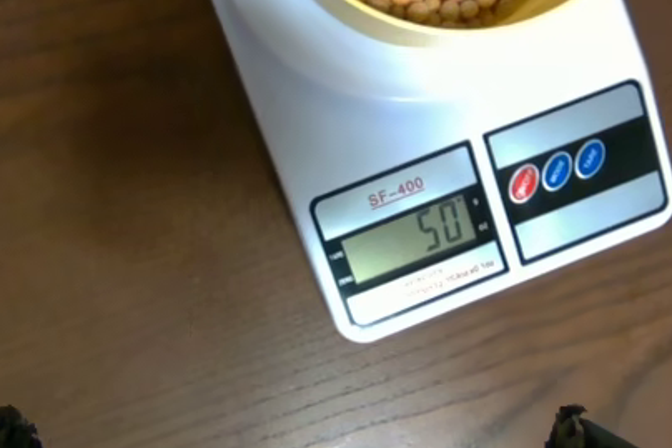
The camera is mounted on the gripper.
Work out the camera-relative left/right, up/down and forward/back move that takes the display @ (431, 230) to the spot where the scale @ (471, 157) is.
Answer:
Right 1.5 cm, then up 2.8 cm, then back 0.3 cm.
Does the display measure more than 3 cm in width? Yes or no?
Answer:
No.
